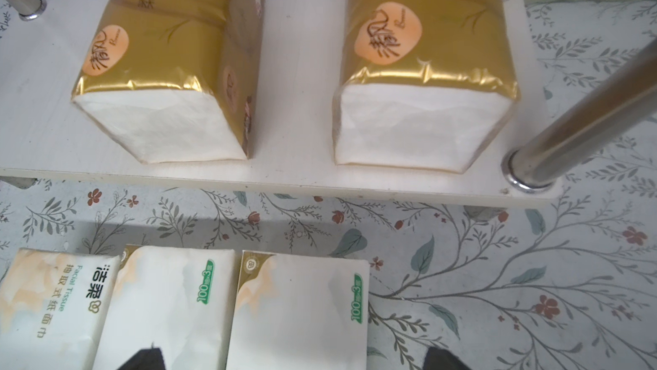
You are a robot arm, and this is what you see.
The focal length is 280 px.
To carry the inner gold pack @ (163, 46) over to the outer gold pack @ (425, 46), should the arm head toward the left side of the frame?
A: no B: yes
A
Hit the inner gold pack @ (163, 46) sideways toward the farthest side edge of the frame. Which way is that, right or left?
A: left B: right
B
